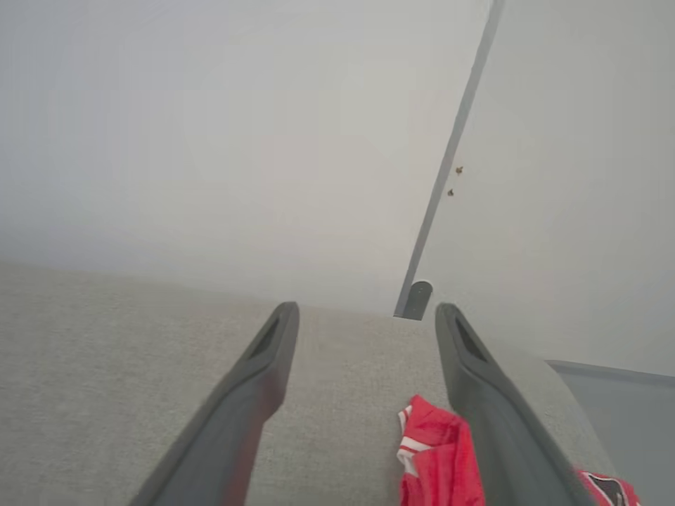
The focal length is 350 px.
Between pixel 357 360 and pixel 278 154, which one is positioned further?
pixel 278 154

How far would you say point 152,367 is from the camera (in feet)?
0.978

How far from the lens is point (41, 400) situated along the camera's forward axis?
0.849 feet

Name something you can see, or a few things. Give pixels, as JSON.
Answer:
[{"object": "thin dark strip", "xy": [448, 154]}]

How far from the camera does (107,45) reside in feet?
1.325

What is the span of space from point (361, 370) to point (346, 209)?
258 mm

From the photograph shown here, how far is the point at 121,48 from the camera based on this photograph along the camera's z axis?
406 mm

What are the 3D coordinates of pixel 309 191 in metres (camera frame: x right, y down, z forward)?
(-0.040, -0.088, 0.502)

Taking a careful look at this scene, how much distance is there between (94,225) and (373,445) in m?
0.505

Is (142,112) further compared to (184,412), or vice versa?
(142,112)

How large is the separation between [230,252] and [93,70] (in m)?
0.285

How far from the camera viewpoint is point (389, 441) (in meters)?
0.274

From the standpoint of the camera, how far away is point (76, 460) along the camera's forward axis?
0.228 metres

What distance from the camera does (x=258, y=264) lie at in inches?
22.54

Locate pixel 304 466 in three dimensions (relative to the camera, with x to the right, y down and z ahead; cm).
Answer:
(-2.3, 15.2, 24.7)

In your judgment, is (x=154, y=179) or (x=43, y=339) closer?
(x=43, y=339)

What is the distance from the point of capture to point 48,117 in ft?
1.480

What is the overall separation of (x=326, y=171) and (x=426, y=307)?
0.353 meters
